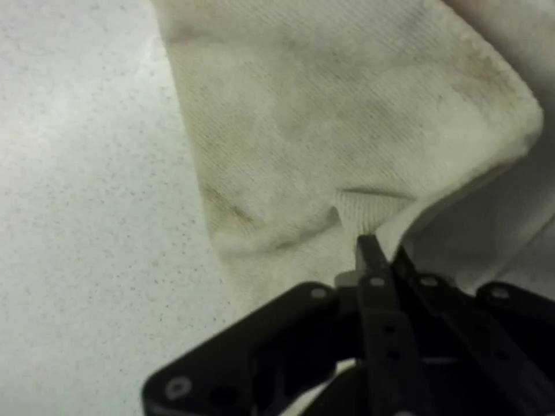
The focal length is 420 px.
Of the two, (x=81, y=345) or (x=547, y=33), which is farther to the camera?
(x=81, y=345)

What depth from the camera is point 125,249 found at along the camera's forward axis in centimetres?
28.0

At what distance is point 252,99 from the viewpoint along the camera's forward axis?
0.665ft

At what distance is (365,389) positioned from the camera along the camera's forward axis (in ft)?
0.266

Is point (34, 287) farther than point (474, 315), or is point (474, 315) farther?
point (34, 287)

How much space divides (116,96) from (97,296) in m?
0.145

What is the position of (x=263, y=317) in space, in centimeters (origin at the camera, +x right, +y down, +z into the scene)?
(-0.4, 2.8, 11.0)

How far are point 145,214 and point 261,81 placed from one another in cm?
11.6

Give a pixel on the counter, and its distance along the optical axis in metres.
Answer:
[99,248], 0.289 metres

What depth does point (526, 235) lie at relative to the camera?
6.91 inches

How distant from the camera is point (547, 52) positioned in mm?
152

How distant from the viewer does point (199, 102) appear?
21.4 centimetres

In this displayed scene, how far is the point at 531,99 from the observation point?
151mm

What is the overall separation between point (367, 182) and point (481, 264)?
2.48 inches

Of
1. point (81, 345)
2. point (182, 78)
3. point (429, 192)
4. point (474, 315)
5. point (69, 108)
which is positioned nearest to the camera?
point (474, 315)

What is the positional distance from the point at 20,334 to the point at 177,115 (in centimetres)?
25.7

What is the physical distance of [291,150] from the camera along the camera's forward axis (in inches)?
8.00

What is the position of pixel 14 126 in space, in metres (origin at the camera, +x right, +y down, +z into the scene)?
(-0.171, -0.053, 0.285)
